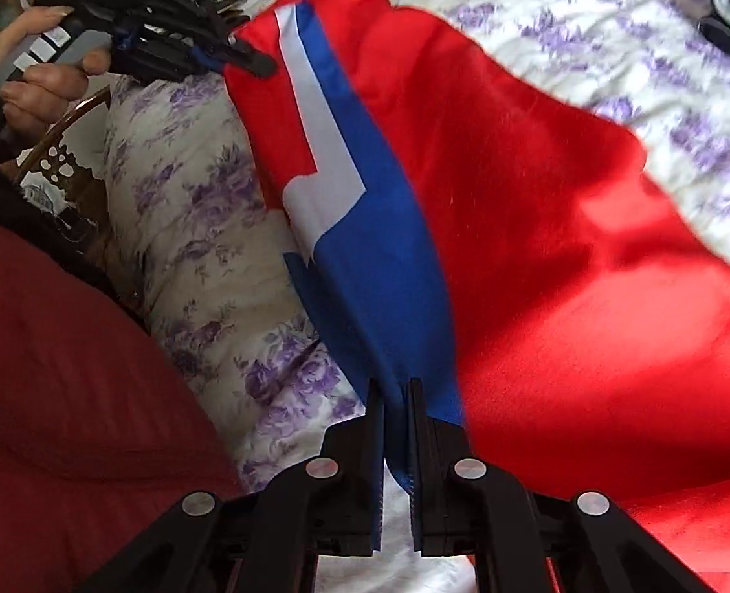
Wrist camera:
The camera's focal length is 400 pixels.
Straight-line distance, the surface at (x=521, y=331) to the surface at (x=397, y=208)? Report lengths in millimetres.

approximately 74 millimetres

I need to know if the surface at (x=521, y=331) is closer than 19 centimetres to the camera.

yes

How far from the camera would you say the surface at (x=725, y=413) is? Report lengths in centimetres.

approximately 10.6 centimetres

